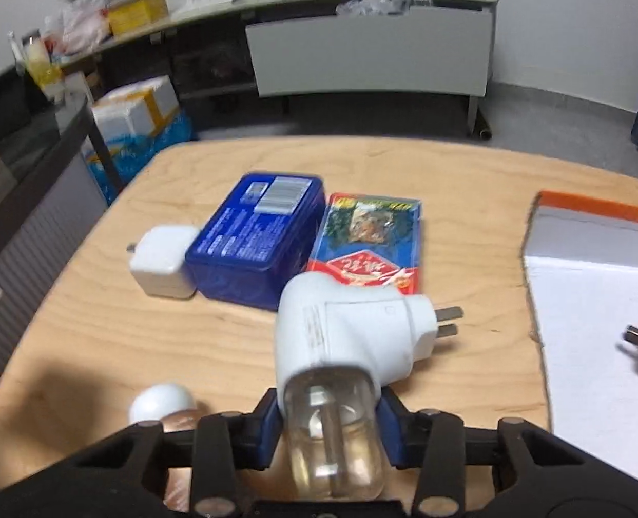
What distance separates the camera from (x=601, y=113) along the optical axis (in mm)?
1190

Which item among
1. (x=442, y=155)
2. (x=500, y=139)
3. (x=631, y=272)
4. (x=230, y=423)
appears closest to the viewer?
(x=230, y=423)

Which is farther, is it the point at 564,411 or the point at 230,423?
the point at 564,411

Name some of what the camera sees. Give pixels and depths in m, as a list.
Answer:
- plug-in vaporizer (342, 340): 0.124 m

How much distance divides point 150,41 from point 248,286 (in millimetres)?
1177

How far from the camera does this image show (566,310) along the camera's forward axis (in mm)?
186

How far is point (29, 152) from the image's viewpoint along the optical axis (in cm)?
34.4

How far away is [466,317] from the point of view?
195 mm

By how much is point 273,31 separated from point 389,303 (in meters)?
0.927

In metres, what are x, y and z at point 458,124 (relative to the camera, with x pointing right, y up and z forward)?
(0.449, 0.452, 1.144)

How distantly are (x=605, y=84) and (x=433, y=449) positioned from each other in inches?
67.69

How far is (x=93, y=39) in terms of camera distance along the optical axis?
1008 mm

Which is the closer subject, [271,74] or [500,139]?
[271,74]

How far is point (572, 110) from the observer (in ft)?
4.053

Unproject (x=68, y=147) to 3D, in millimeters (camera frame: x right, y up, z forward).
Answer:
(-285, 136, 357)

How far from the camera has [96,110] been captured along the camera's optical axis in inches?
37.21

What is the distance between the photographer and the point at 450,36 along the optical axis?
0.782m

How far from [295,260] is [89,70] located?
1.328 meters
